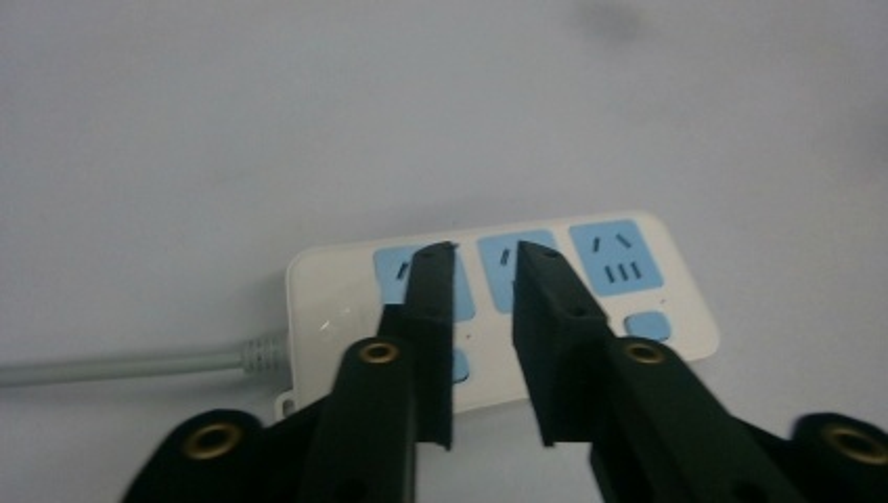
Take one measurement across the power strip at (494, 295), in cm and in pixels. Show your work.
Real size ≈ 6.9 cm
Endpoints: (487, 229), (507, 400)
Size in pixels = √((507 - 487)² + (400 - 229)²) = 172 px
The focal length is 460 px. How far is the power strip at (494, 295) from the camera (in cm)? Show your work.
Distance = focal length · real size / size in pixels = 460 · 6.9 / 172 = 18.5 cm
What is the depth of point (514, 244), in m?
0.190
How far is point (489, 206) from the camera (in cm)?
23.6
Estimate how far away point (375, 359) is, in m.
0.071
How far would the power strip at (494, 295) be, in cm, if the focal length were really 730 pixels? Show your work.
Distance = focal length · real size / size in pixels = 730 · 6.9 / 172 = 29.3 cm
